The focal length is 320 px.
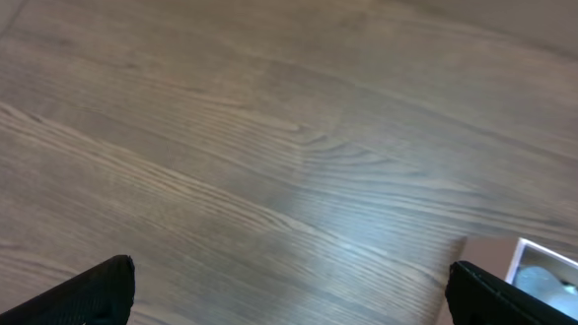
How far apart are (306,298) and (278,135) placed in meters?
0.21

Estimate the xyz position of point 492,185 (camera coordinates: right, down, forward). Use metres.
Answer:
(0.274, 0.031, 0.425)

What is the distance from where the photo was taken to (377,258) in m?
0.41

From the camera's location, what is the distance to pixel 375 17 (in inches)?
18.90

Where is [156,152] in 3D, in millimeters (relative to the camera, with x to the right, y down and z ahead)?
(-181, -14, 437)

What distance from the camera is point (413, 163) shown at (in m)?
0.43

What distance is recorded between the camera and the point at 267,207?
420 mm

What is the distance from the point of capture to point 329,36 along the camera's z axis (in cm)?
47.3

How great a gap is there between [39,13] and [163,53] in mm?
208

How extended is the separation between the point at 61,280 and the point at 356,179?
15.57 inches

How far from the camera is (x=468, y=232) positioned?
1.350 ft

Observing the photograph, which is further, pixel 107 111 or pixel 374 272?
pixel 107 111

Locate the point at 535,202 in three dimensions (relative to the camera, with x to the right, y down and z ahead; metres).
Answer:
(0.328, 0.053, 0.419)

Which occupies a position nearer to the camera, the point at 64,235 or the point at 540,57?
the point at 64,235

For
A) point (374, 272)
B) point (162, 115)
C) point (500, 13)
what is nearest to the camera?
point (374, 272)

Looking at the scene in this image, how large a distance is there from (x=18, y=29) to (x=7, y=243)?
31.7 centimetres

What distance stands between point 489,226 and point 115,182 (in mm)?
496

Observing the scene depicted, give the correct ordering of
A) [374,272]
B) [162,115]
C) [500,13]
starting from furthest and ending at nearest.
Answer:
[500,13] → [162,115] → [374,272]

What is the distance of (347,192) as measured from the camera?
0.42 metres

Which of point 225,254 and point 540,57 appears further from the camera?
point 540,57

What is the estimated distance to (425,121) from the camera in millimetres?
444

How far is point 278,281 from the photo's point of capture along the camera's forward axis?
40.0cm

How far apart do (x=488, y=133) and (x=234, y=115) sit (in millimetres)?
356
